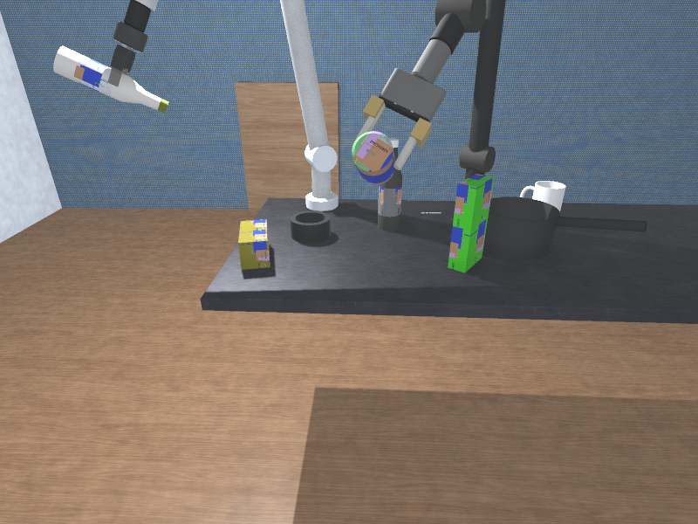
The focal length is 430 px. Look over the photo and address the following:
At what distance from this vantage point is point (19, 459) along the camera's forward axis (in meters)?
1.414

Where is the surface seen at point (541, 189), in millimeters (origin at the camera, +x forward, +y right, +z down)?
(1130, 504, -189)

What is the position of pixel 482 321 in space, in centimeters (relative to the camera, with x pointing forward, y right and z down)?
(212.1, 65.9, 29.4)

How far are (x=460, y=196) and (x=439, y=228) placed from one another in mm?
288

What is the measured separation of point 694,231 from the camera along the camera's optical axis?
113.8 cm

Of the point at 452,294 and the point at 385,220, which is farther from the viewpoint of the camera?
the point at 385,220

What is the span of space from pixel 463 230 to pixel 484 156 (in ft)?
0.875

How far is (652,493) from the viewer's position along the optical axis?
131.0 cm

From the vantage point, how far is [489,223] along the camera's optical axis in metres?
1.007

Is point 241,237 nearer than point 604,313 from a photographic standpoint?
No

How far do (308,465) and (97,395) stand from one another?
903 millimetres

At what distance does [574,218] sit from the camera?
0.944 m

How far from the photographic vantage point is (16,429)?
1.526 metres

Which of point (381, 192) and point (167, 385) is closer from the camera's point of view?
point (381, 192)

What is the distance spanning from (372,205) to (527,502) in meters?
1.000

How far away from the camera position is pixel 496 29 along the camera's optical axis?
0.935 m

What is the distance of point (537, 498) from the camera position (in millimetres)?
1297
